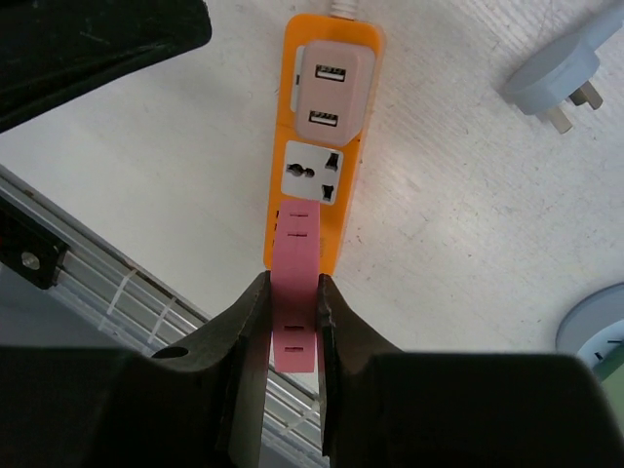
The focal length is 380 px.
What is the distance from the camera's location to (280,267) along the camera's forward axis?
5.08 inches

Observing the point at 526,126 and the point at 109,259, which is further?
the point at 109,259

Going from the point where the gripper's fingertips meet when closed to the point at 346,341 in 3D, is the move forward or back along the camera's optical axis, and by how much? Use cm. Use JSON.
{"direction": "back", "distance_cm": 6.8}

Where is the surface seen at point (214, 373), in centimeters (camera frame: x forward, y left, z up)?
(5.2, 1.3, -1.8)

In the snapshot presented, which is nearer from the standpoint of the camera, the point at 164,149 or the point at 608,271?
the point at 608,271

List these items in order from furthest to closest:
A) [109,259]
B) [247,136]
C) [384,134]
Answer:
[109,259] → [247,136] → [384,134]

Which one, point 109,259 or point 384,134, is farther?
point 109,259

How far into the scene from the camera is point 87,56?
99 mm

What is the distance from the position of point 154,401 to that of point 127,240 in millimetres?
323

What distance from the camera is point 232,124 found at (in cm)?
25.4

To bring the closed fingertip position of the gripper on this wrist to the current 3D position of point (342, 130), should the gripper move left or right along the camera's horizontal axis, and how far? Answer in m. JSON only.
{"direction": "right", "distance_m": 0.019}

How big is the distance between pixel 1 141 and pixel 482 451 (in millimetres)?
405

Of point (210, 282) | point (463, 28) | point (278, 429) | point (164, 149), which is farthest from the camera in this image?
point (278, 429)

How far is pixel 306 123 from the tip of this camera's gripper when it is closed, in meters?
0.07

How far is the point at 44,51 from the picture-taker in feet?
0.31

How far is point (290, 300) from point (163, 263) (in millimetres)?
234

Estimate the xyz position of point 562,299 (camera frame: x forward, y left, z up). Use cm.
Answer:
(25.3, -16.7, -4.0)

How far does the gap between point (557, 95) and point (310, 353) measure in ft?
0.52

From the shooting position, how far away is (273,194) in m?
0.24

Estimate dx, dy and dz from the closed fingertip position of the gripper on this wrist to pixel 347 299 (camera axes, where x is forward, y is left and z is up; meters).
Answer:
(0.150, -0.034, -0.030)

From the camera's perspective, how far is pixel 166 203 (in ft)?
0.98

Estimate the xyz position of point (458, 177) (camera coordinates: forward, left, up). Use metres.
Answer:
(0.233, -0.090, 0.038)

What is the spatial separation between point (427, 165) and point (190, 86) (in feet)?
0.53

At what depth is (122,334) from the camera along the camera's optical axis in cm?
39.2

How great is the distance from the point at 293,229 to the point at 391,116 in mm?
122

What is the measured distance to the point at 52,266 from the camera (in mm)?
363

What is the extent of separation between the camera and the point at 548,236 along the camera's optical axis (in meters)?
0.24
